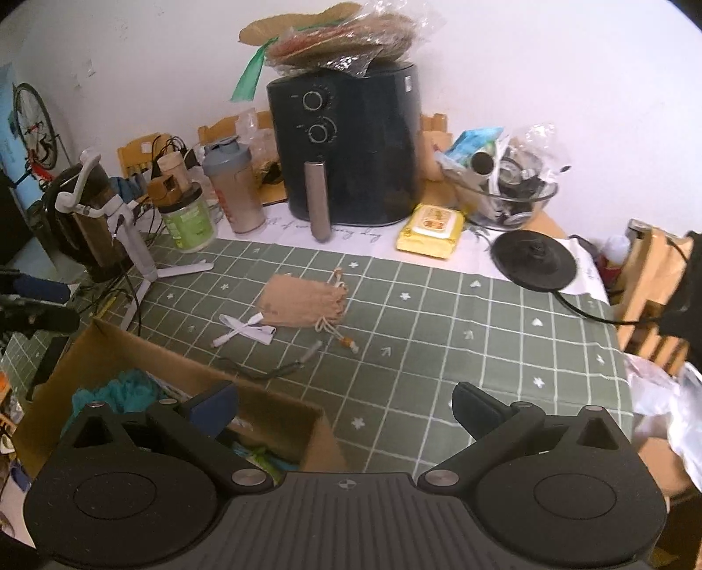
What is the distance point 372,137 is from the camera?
465 millimetres

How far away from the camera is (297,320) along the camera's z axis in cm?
44.4

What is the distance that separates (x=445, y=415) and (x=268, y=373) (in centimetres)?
21.8

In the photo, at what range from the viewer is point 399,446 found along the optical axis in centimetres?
31.7

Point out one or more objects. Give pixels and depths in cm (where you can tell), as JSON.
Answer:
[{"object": "open cardboard box", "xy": [176, 364], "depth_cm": 22.4}, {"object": "tan burlap drawstring pouch", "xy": [303, 303], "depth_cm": 46.5}, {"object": "teal cloth", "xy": [119, 390], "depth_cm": 23.4}, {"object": "cluttered glass bowl", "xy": [505, 197]}]

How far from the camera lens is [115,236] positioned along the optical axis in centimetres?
44.9

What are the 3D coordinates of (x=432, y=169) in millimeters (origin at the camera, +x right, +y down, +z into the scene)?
(193, -305, 675)

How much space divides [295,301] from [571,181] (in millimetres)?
737

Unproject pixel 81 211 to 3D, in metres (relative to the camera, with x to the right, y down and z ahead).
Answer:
(-0.445, -0.157, 0.403)

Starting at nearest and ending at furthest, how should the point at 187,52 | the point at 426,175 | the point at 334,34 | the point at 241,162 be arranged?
the point at 334,34 → the point at 241,162 → the point at 426,175 → the point at 187,52

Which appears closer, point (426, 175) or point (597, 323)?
point (597, 323)

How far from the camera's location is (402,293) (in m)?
0.47

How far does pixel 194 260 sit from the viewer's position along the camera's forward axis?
1.974 ft

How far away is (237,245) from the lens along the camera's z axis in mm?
614

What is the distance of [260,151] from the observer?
0.77 metres

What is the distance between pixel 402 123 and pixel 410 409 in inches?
16.95

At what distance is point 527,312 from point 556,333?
5.4cm
